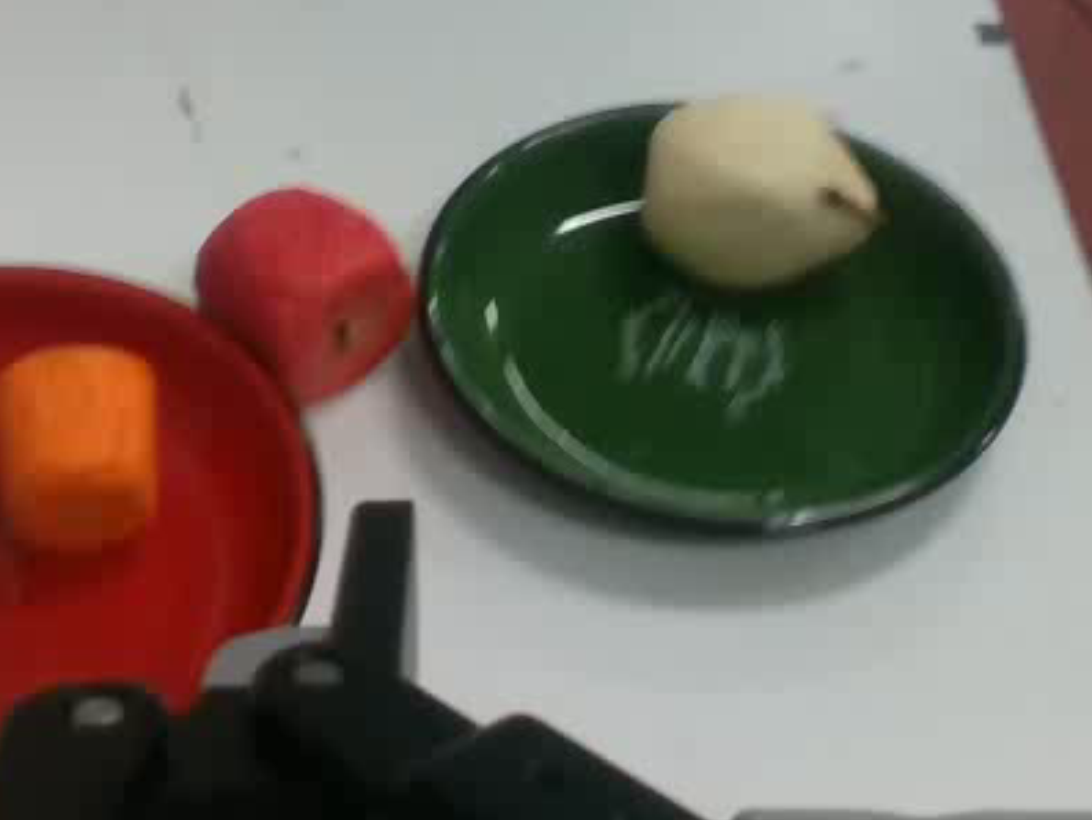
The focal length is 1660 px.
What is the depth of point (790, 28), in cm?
75.9
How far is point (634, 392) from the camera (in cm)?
59.8
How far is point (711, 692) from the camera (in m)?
0.52
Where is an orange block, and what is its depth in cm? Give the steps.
Pixel: (72, 405)
Endpoints: (71, 345), (71, 548)
Apparent size = 548 - 345 = 203 px
Physical size ≈ 6.6 cm
Distance from the camera = focal length × physical size / apparent size = 1660 × 6.6 / 203 = 54.0 cm
